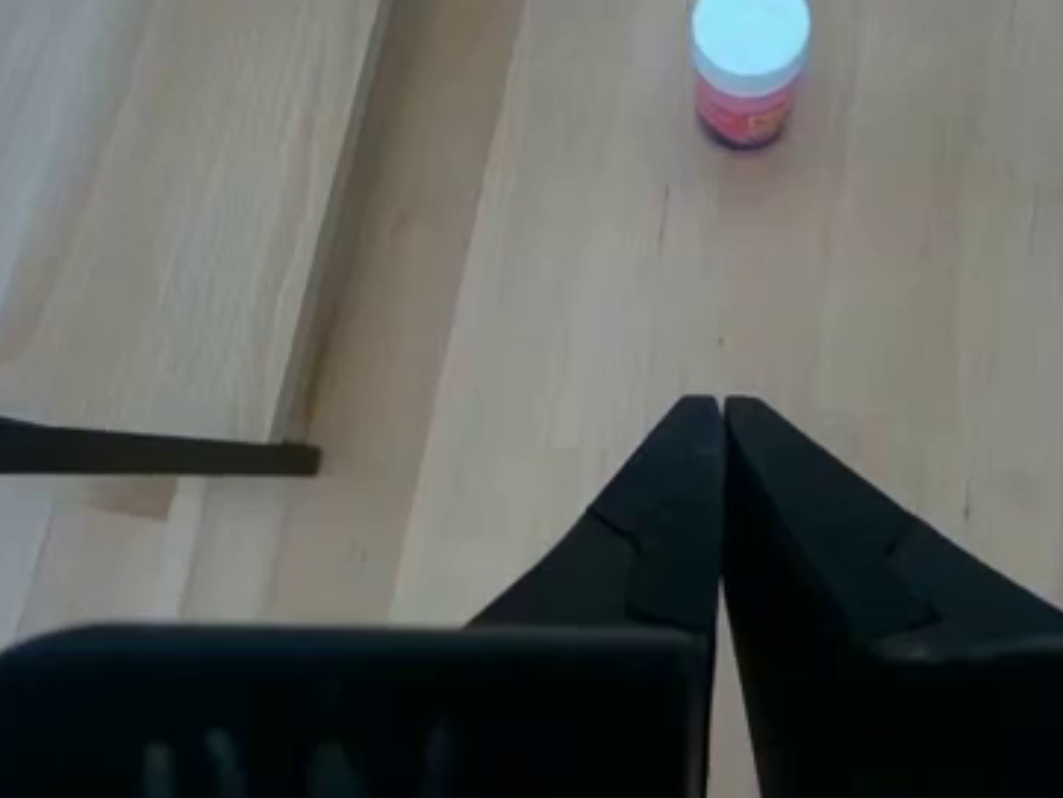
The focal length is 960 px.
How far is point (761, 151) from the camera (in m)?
0.384
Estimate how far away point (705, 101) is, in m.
0.351
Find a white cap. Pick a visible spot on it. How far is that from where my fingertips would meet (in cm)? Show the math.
Where the fingertips would meet: at (720, 444), depth ~ 11.0 cm
White cap: at (752, 22), depth ~ 31.6 cm
Forward = object depth - fingertip depth = 31.6 - 11.0 = 20.6 cm
Right of the fingertips ~ 3.0 cm
Down from the fingertips ~ -10.4 cm
Total distance = sqrt(forward**2 + right**2 + down**2) = sqrt(20.6**2 + 3.0**2 + (-10.4)**2) = 23.3 cm
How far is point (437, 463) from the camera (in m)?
0.366
